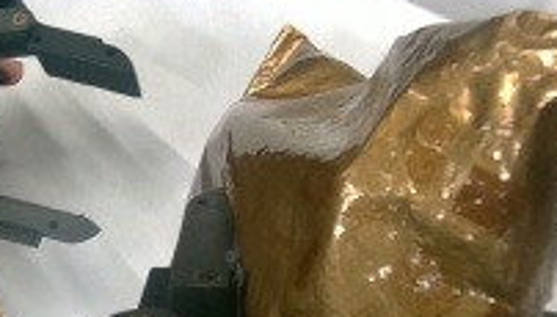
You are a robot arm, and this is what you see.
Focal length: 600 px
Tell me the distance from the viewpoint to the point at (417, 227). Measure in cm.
6.2

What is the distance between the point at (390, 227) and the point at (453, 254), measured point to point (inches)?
0.3

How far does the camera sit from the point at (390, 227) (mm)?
63

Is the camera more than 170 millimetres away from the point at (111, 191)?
Yes

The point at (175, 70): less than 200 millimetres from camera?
No

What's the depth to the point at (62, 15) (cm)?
35.1

